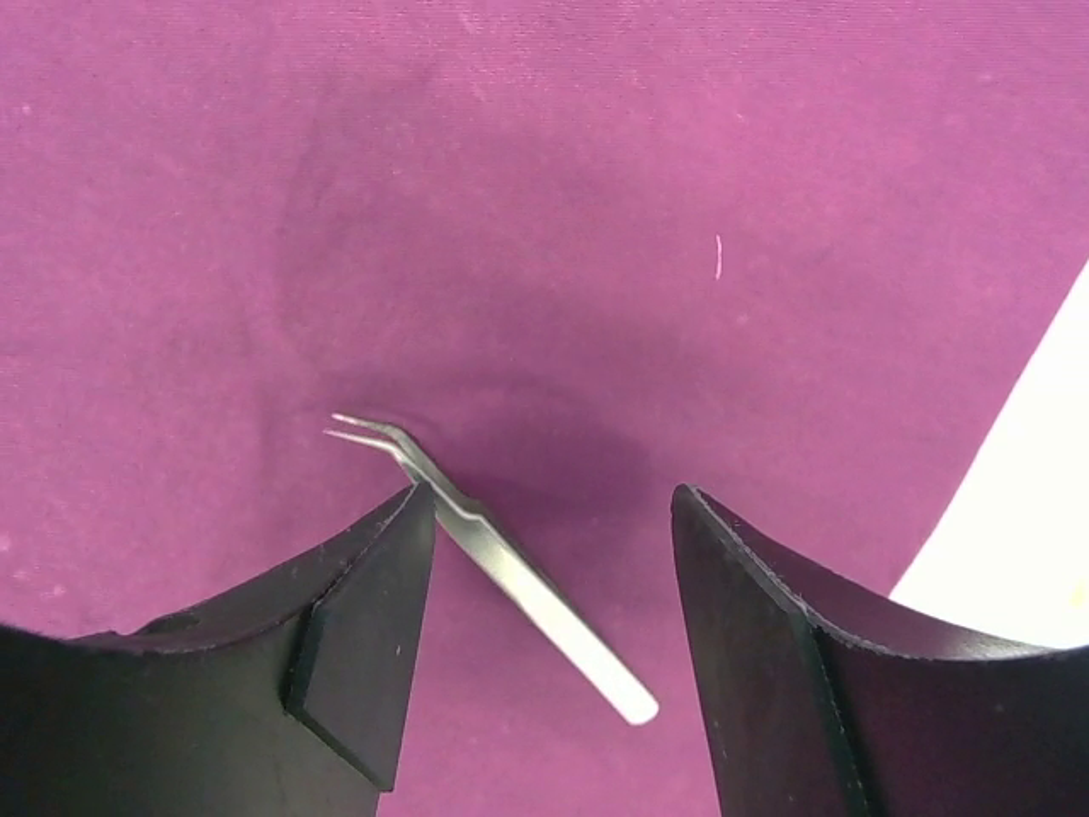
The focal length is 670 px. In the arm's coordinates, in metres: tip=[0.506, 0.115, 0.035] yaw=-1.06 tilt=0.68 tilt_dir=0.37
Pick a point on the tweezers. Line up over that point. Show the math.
Tweezers: at (513, 564)
Going straight down, the gripper lands at: (544, 477)
Gap right in the picture ≈ -0.009 m
Gap up in the picture ≈ -0.022 m
Picture right, in the arm's axes = (cos(yaw), sin(yaw)) = (cos(-1.06), sin(-1.06)) = (0.489, -0.872)
Picture up, in the arm's axes = (-sin(yaw), cos(yaw)) = (0.872, 0.489)
Move = gap right × picture right + gap up × picture up = -0.009 × (0.489, -0.872) + (-0.022) × (0.872, 0.489) = (-0.024, -0.003) m
New position = tip + move = (0.506, 0.115) + (-0.024, -0.003) = (0.482, 0.112) m
Distance to move = √((-0.024)² + (-0.003)²) = 0.024 m
Lined up before the move (within 0.02 m)? 0.024 ≥ 0.02, so no
